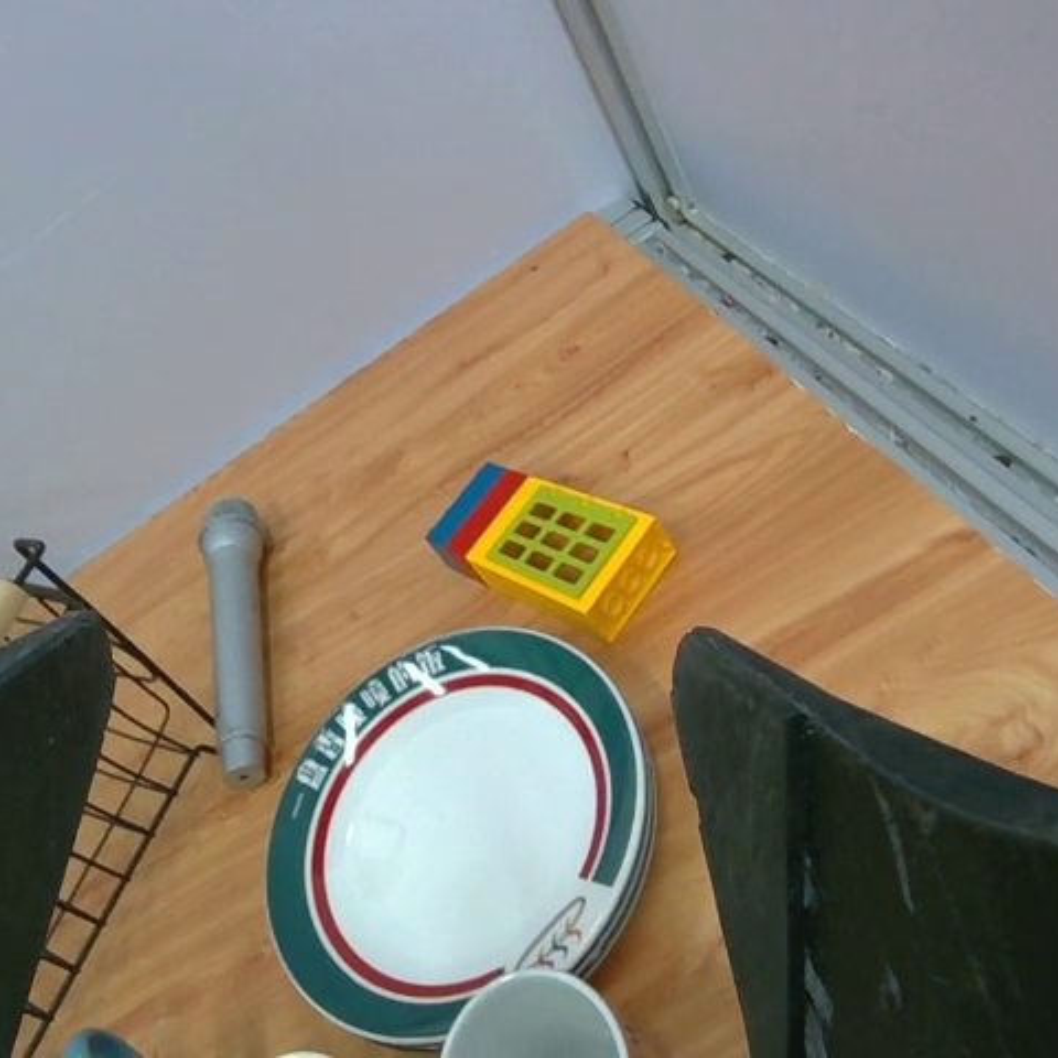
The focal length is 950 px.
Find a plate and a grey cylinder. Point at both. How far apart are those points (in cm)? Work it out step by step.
Plate: pixel (463, 825), depth ≈ 45.4 cm
Grey cylinder: pixel (236, 530), depth ≈ 67.9 cm
Difference across the image ≈ 20.8 cm
Depth difference = 67.9 − 45.4 = 22.5 cm
Distance = √(difference across the image² + depth difference²) = √(20.8² + 22.5²) = 30.6 cm
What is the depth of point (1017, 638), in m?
0.391
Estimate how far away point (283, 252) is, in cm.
74.3
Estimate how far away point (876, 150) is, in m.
0.465
